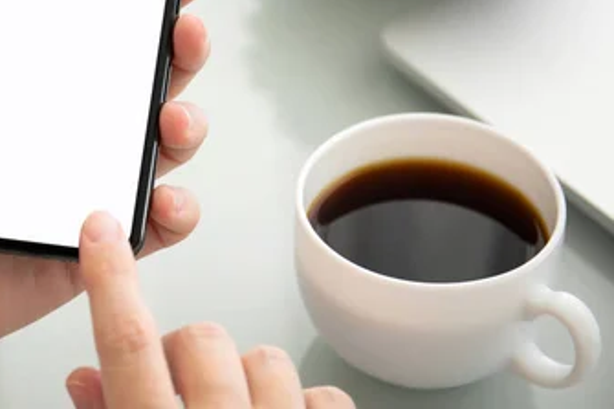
In this image, which is closer: the spot at (374, 70) or the smartphone at (63, 30)?

the smartphone at (63, 30)

Estimate how far from the lens the white coffee mug at (427, 309) is.

674 mm

For this image, determine the depth of the spot at (391, 176).

732 mm

Can you tell how far the spot at (94, 48) is from the camera?

721 mm

Depth estimate for the spot at (402, 191), please.

732 mm

Distance, the white coffee mug at (427, 309) to the smartphone at (63, 30)?

161 mm

